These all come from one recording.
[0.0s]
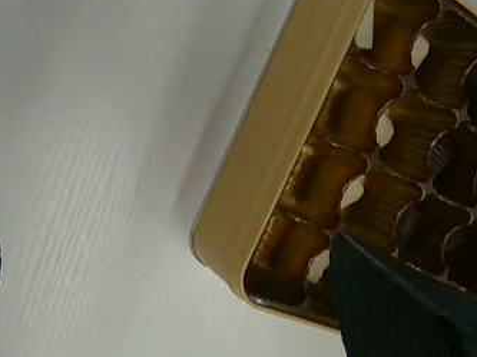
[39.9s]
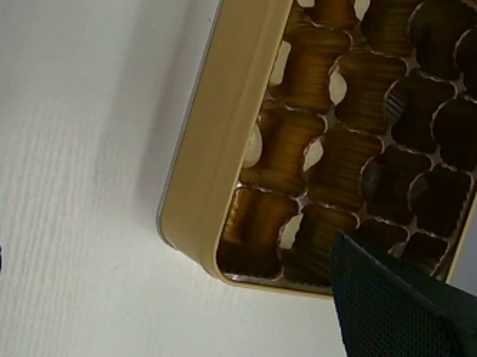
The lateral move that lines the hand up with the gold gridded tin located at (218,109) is 1.1 inches right.
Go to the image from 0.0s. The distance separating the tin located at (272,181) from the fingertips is 5.2 inches.
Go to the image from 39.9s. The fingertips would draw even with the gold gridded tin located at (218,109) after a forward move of 4.7 inches.
